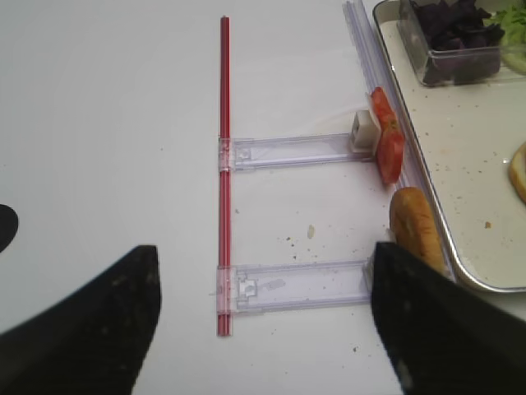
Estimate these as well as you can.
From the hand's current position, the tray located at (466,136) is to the right.
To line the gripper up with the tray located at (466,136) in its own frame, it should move 20.3 cm to the right and 3.8 cm down.
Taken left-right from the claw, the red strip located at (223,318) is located 3.1 cm to the left.
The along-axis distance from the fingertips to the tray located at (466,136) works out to 28.7 cm.
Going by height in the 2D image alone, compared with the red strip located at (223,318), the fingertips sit higher.
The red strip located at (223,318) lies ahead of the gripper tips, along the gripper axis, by 15.4 cm.
